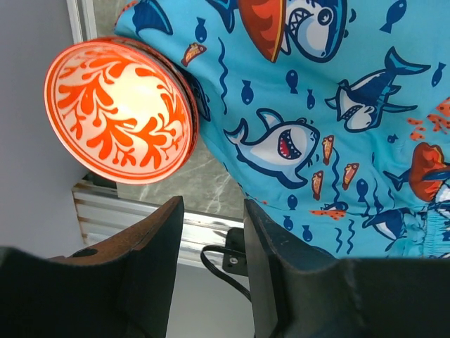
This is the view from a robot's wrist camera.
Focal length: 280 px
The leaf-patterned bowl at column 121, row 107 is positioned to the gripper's left.
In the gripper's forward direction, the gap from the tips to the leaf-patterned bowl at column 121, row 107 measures 0.12 metres.
